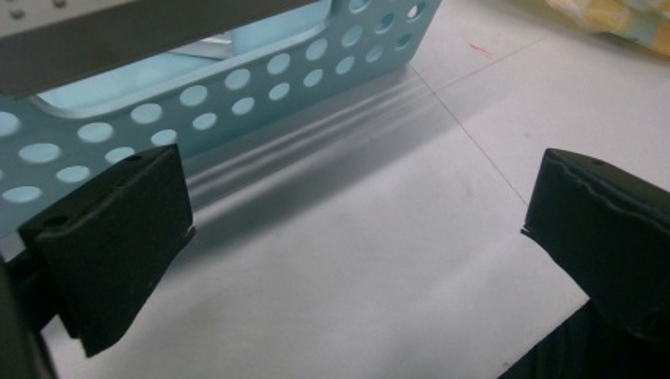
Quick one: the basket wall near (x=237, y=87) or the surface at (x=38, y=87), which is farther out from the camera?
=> The basket wall near (x=237, y=87), I'd say.
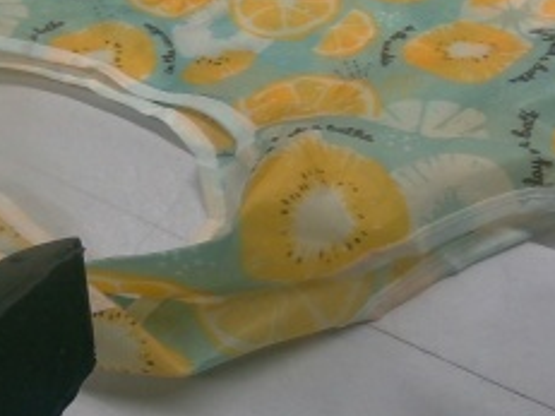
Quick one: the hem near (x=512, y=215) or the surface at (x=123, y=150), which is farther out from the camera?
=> The surface at (x=123, y=150), I'd say.
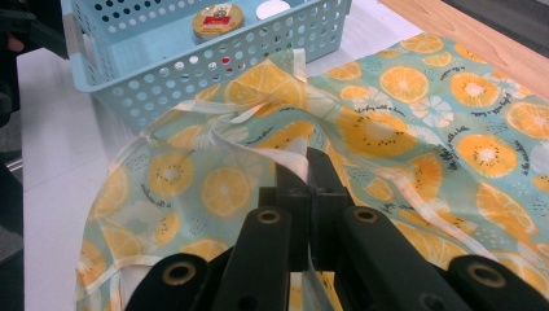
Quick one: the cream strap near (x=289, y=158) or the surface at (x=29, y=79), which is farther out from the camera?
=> The surface at (x=29, y=79), I'd say.
